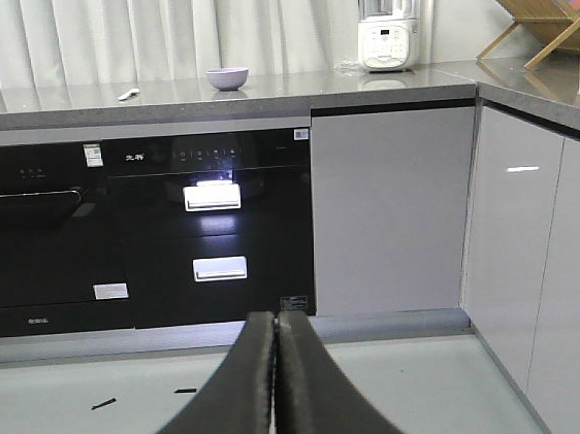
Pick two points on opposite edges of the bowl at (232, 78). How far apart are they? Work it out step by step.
Real span ≈ 11.0 cm
Edge pixels: (208, 78), (246, 78)
Span in the image = 246 - 208 = 38 px
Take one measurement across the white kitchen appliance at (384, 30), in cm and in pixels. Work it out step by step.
Real span ≈ 18.8 cm
Edge pixels: (358, 30), (417, 30)
Span in the image = 417 - 358 = 59 px
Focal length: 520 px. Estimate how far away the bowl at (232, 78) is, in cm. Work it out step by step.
Depth = focal length · real span / span in the image = 520 · 11.0 / 38 = 150.5 cm
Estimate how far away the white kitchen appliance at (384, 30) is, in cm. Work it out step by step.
Depth = focal length · real span / span in the image = 520 · 18.8 / 59 = 165.7 cm
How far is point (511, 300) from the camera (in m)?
1.317
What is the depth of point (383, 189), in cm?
151.8
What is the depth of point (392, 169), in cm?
149.4
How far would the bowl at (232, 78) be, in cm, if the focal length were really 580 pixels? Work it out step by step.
Depth = focal length · real span / span in the image = 580 · 11.0 / 38 = 167.9 cm
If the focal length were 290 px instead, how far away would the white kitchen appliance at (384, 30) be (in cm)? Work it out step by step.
Depth = focal length · real span / span in the image = 290 · 18.8 / 59 = 92.4 cm
